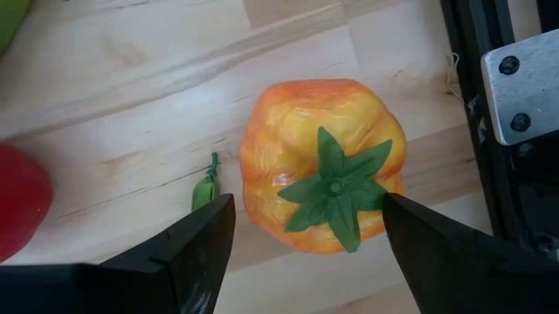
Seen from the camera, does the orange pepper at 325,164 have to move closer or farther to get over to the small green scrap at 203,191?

farther

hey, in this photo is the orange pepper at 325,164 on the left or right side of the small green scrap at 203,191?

right

